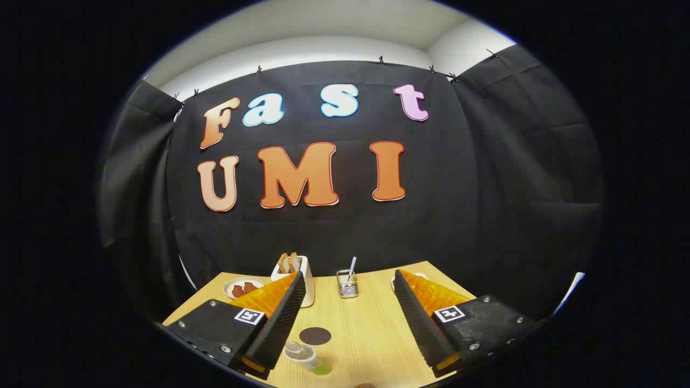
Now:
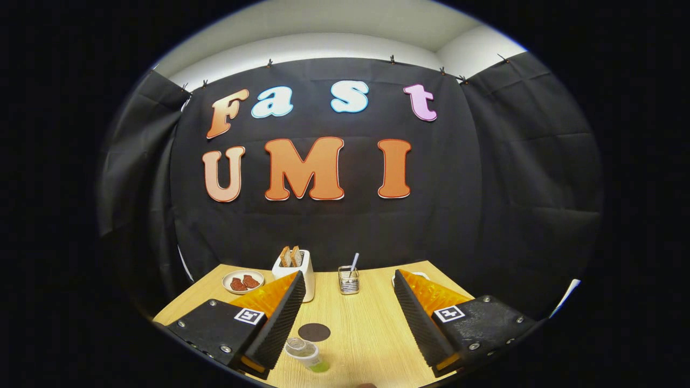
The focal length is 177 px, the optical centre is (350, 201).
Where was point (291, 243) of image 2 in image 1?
[289, 250]
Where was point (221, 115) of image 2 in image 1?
[214, 125]
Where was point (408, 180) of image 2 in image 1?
[403, 182]
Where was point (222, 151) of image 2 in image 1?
[216, 161]
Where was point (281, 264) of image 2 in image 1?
[280, 270]
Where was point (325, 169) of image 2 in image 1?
[319, 175]
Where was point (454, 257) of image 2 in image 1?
[454, 257]
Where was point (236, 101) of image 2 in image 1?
[227, 110]
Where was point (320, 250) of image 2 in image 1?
[318, 255]
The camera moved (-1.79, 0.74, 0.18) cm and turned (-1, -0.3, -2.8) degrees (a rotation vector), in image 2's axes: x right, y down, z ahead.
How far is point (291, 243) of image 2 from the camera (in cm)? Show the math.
In image 1: (289, 250)
Lens distortion: too large to triangulate
Depth ≈ 75.3 cm
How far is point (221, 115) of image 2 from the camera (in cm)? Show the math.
In image 1: (214, 125)
Lens distortion: too large to triangulate
Depth ≈ 69.9 cm
